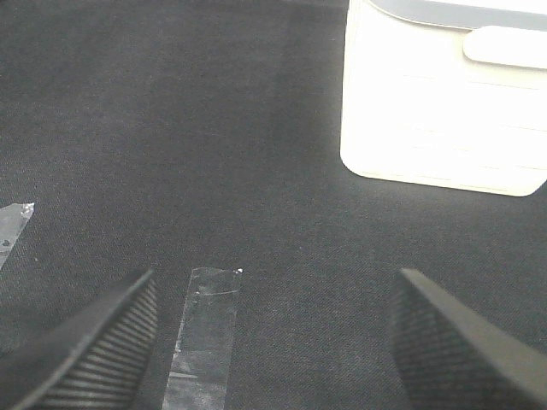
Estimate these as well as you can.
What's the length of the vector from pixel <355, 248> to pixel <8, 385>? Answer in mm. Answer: Around 366 millimeters
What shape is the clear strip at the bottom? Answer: It is a long, narrow rectangle.
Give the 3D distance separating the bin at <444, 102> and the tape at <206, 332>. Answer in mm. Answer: Around 275 millimeters
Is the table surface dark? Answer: Yes, it's dark.
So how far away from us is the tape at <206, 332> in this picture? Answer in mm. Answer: Around 354 millimeters
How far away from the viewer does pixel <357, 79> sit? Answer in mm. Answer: Around 378 millimeters
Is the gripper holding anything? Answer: No, there is nothing between its fingers.
